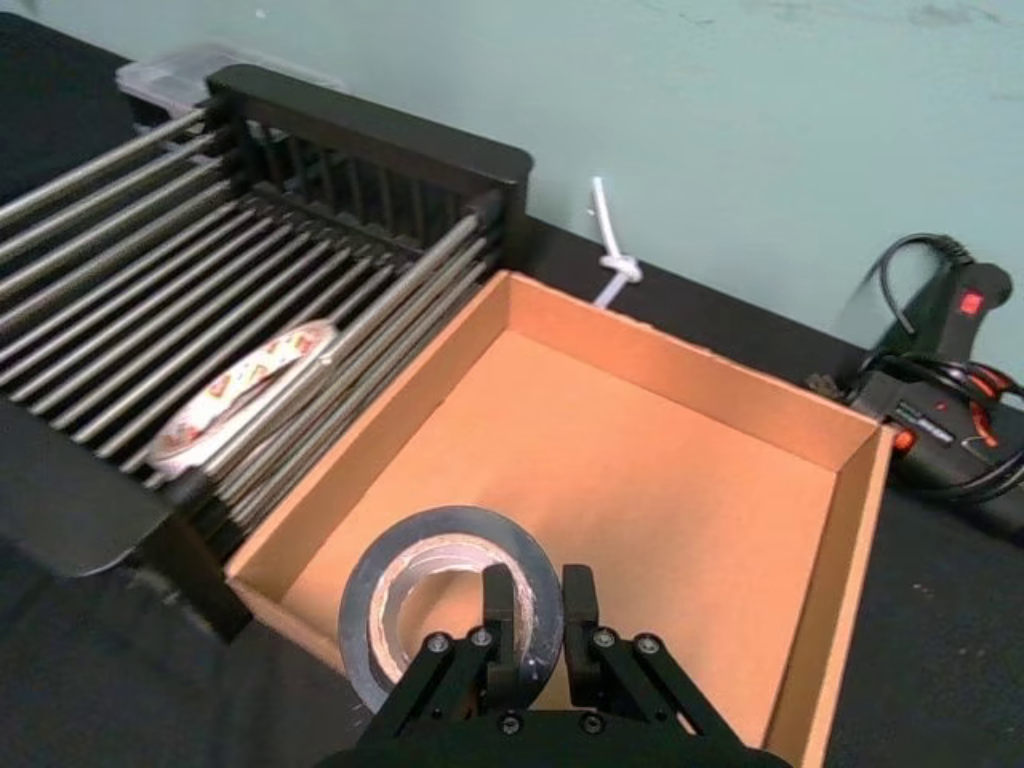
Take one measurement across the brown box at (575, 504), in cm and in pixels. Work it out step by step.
Physical span ~ 20.6 cm
Edge pixels: (331, 451), (864, 567)
Span in pixels = sqrt((864 - 331)**2 + (567 - 451)**2) = 545 px
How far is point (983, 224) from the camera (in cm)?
29.3
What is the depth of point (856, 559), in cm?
23.0
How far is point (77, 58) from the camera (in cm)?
58.1
